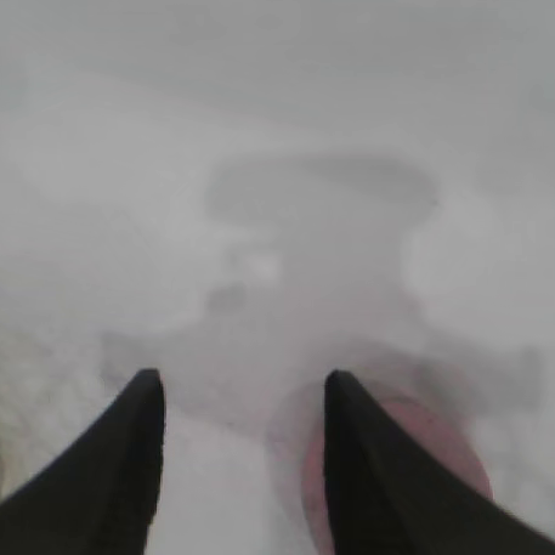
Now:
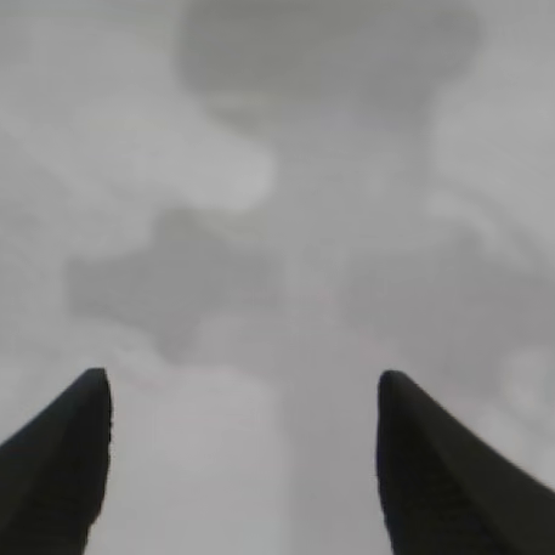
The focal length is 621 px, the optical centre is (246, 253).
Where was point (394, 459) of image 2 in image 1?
on the gripper
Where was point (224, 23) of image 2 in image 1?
[463, 304]
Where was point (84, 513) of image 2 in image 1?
on the gripper
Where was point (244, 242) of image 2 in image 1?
hidden
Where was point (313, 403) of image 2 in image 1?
out of view
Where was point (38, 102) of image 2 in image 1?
[284, 326]
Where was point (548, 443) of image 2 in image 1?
out of view
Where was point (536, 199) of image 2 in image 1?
out of view
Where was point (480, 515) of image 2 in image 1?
on the gripper
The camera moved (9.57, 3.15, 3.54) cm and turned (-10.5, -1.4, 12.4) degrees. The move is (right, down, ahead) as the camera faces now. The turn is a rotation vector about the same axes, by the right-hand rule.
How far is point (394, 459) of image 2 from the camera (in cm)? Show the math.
In image 1: it moves with the camera, so can't triangulate
Estimated depth ≈ 10.9 cm
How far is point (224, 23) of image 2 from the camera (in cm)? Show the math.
In image 1: (463, 304)
Lens distortion: small
Without the rotation = (463, 304) rotated by (10.5, 1.4, -12.4) degrees = (476, 140)
Disparity in x = 476 - 224 = 252 px
Pixels from centre = 476 - 246 = 230 px
Depth = (focal length × move right - pixels from centre × move ahead) / disparity = (621 × 9.57 - 230 × 3.54) / 252 = (5942.97 - 814.2) / 252 = 5128.77 / 252 = 20.4 cm
